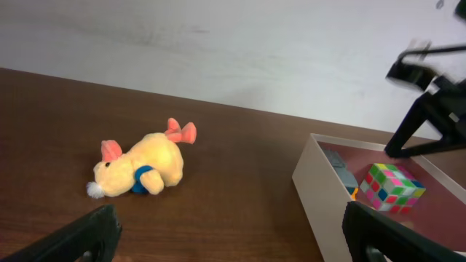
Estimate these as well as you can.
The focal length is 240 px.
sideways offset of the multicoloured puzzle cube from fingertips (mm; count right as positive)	+245
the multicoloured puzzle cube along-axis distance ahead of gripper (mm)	212
